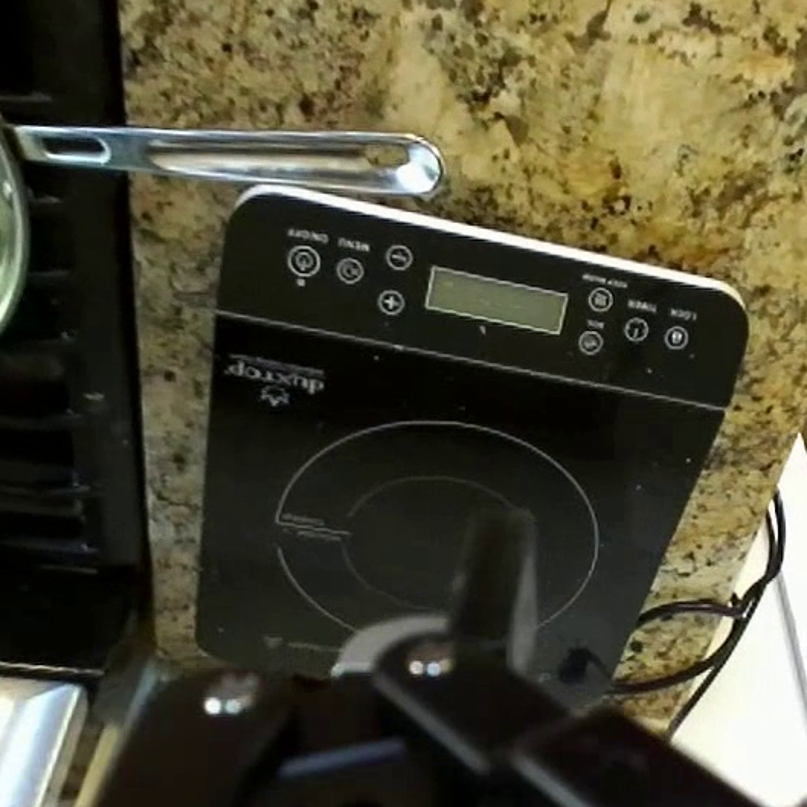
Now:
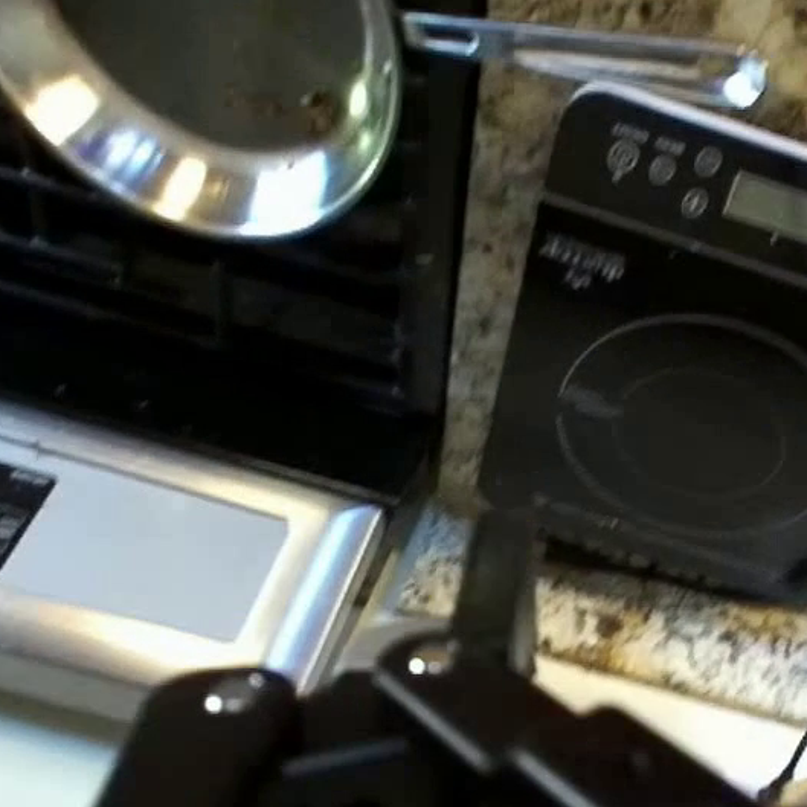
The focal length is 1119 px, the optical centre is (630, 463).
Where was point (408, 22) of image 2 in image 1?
[21, 135]
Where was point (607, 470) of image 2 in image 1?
[343, 600]
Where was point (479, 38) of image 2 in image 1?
[111, 147]
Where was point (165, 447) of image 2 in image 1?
out of view
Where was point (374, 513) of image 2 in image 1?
[72, 691]
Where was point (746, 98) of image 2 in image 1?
[422, 186]
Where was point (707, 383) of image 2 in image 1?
[436, 491]
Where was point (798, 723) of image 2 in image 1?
out of view
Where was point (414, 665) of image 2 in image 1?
on the gripper
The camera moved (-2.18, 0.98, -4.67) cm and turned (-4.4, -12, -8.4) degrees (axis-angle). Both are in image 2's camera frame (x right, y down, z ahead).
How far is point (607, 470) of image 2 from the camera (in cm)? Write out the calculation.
In image 1: (343, 600)
Lens distortion: small
With the camera's turn undone = (343, 600) rotated by (4.4, 12, 8.4) degrees = (574, 486)
Parallax in x = 574 - 607 = -33 px
Pixels from centre = 574 - 630 = -56 px
Depth = (focal length · move right - pixels from centre · move ahead) / parallax = (1119 · (-2.18) - (-56) · (-4.67)) / (-33) = (-2439.42 - 261.52) / (-33) = -2700.94 / (-33) = 81.8 cm
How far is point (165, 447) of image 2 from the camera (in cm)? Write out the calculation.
In image 1: out of view, so can't triangulate
Depth ≈ 80.5 cm
